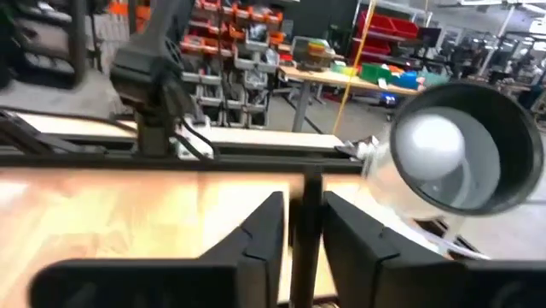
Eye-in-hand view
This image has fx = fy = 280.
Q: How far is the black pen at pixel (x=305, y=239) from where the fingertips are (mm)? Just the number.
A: 18
